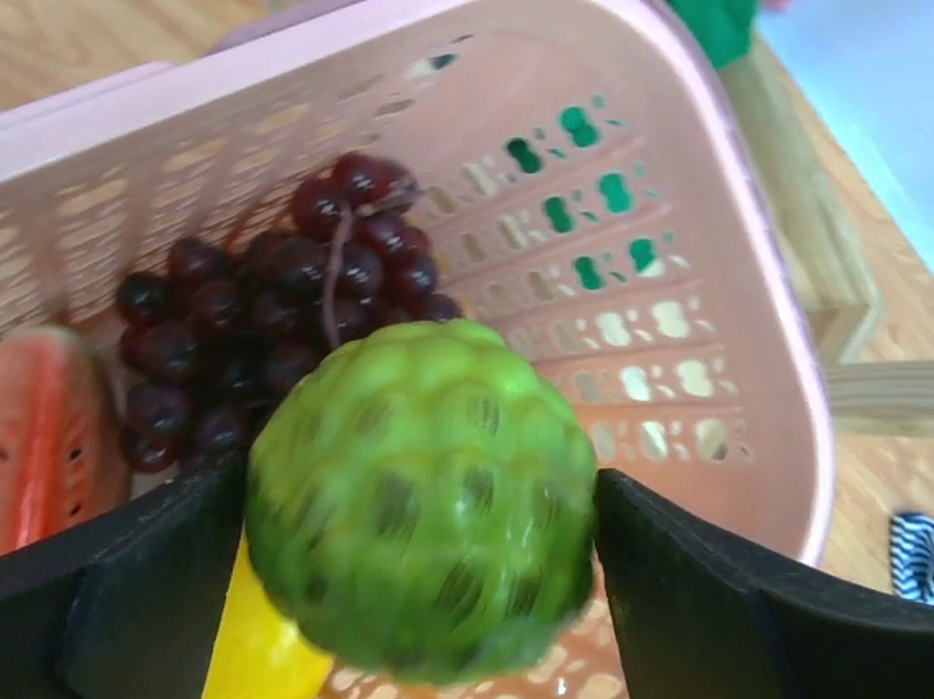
Is the 4.2 centimeters opening of the gripper wide enough for the green leafy ball?
a) No
b) Yes
Answer:
a) No
Relative position in the image: is the watermelon slice right or left of the yellow fruit located at (266, 675)?
a) right
b) left
Answer:
b) left
In camera terms, the target is the green leafy ball located at (421, 523): what left/right, up/down and forward/back move should the yellow fruit located at (266, 675) make to get there?
a) left by 4.4 centimeters, down by 5.8 centimeters and back by 7.3 centimeters
b) left by 4.4 centimeters, up by 5.8 centimeters and back by 7.3 centimeters
c) right by 4.4 centimeters, up by 5.8 centimeters and back by 7.3 centimeters
d) right by 4.4 centimeters, down by 5.8 centimeters and back by 7.3 centimeters
Answer:
c) right by 4.4 centimeters, up by 5.8 centimeters and back by 7.3 centimeters
To get to the watermelon slice, which way along the depth axis does the green leafy ball move, closer to the camera or farther from it?
a) farther
b) closer
Answer:
a) farther
Which direction on screen, down or up, brings the yellow fruit located at (266, 675) to the watermelon slice?
a) down
b) up
Answer:
b) up
